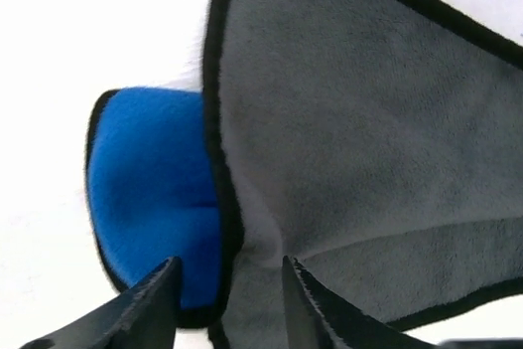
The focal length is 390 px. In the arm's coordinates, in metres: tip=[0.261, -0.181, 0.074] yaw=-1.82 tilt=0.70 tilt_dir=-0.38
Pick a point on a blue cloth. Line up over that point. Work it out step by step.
Blue cloth: pixel (150, 175)
Where the gripper would land: (228, 242)
Error right in the image ~ -0.035 m
Error up in the image ~ 0.030 m
Image right, in the arm's axes = (cos(yaw), sin(yaw)) = (cos(-1.82), sin(-1.82)) = (-0.247, -0.969)
Image up, in the arm's axes = (-sin(yaw), cos(yaw)) = (0.969, -0.247)
Move = error right * image right + error up * image up = -0.035 * (-0.247, -0.969) + 0.030 * (0.969, -0.247) = (0.038, 0.027) m
Target = tip + move = (0.261, -0.181) + (0.038, 0.027) = (0.299, -0.154) m
Distance to move = sqrt(0.038**2 + 0.027**2) = 0.047 m
Lined up before the move (within 0.02 m)? 0.047 >= 0.02, so no
